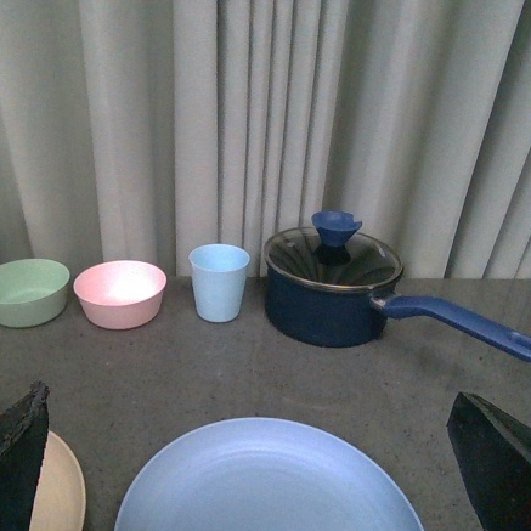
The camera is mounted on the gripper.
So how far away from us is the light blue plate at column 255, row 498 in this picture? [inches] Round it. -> 15 in
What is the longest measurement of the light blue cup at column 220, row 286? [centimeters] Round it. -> 10 cm
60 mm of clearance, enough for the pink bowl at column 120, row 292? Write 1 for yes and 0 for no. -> 0
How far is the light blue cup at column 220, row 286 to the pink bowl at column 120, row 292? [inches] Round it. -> 6 in
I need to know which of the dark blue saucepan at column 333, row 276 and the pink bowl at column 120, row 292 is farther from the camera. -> the pink bowl
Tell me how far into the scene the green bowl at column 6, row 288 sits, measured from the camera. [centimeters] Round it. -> 65 cm
